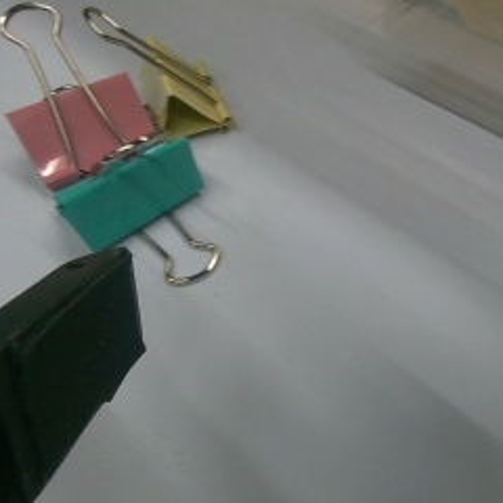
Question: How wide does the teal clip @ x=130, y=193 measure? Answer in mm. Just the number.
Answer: 21

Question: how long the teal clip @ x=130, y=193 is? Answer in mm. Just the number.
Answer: 41

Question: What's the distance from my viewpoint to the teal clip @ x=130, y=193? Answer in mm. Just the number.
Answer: 138

